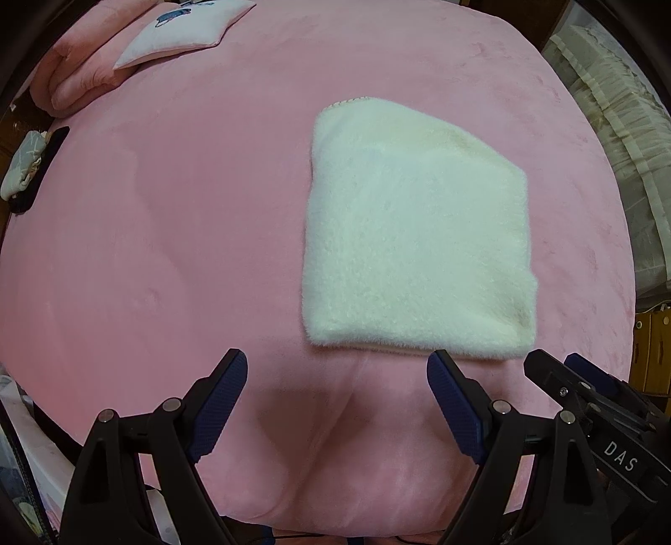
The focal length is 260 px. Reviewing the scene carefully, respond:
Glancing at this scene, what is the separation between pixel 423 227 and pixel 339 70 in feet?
1.19

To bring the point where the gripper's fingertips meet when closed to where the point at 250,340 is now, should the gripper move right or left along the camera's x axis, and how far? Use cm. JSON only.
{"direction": "left", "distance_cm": 9.6}

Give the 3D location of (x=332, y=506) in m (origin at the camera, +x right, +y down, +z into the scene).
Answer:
(-0.005, 0.267, 0.231)

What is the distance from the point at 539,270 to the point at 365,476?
0.35 metres

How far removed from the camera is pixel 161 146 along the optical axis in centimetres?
33.8

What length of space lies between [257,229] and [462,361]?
0.28 m

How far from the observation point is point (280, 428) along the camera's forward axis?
25.4 cm

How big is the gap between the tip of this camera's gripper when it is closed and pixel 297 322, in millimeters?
153

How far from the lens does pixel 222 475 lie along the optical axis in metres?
0.24

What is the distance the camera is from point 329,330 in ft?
0.82

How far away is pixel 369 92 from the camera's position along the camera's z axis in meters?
0.35

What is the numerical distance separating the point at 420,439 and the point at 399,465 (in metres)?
0.04

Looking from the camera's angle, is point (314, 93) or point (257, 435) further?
point (314, 93)

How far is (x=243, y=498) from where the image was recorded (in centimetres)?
23.4

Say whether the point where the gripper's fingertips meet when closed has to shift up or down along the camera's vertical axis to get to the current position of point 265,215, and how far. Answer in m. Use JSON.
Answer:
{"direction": "up", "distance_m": 0.120}

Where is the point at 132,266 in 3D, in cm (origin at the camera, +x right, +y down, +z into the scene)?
(-30.0, -2.8, 29.6)

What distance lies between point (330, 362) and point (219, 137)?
14.46 inches

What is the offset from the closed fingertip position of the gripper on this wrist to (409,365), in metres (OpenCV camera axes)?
(0.078, 0.052, 0.134)

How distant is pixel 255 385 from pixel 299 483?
0.437ft

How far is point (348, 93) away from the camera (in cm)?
34.9

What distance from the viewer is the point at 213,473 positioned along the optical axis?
242mm

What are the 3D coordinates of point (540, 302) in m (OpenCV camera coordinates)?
(0.274, 0.023, 0.272)

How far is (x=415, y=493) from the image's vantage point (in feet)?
0.76

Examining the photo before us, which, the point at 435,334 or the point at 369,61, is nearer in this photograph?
the point at 435,334

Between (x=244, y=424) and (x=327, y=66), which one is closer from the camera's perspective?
(x=244, y=424)
